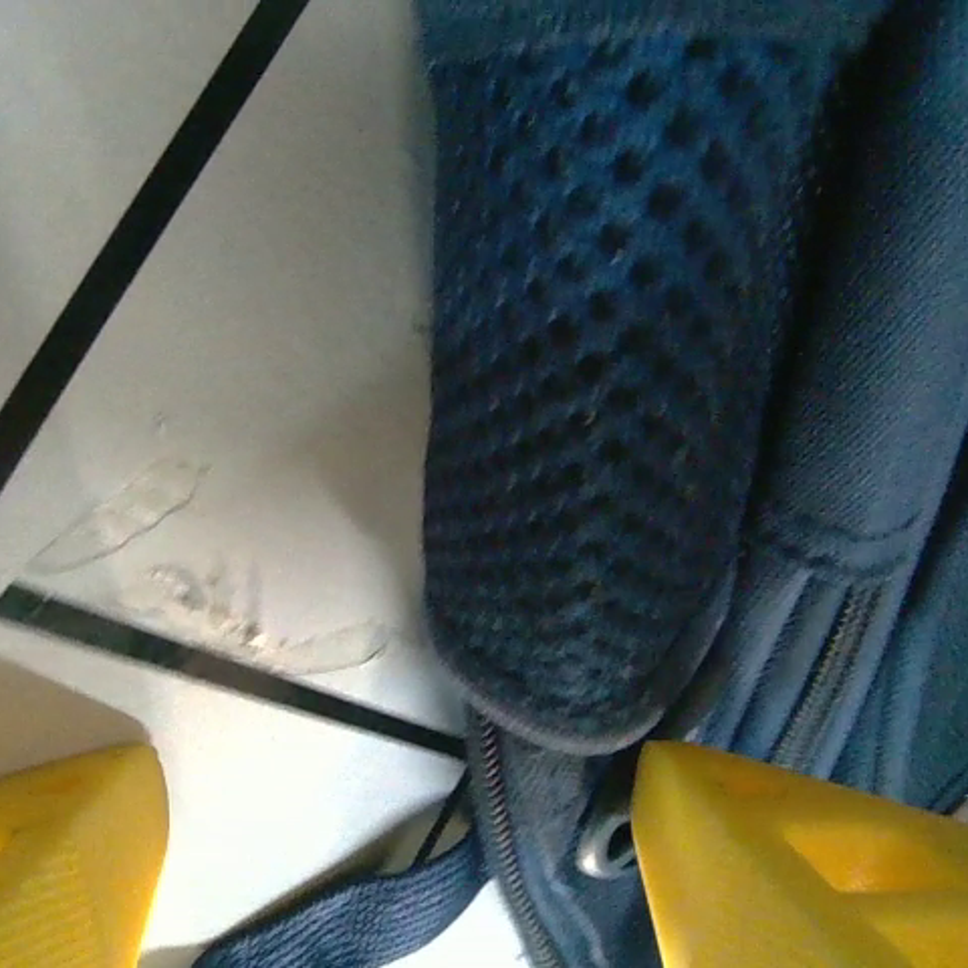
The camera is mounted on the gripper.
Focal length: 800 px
Are my fingertips within 0.03 m of the blue strap at (343,932)? Answer in JSON.
Answer:
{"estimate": false}
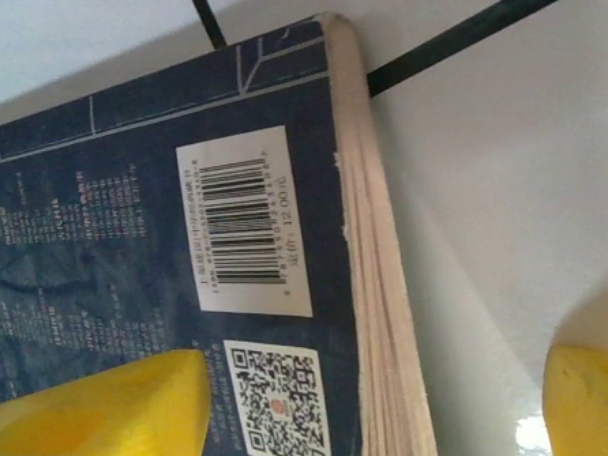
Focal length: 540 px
Are my fingertips within 0.2 m of the navy book at (130,255)? Answer in JSON.
Answer:
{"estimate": true}
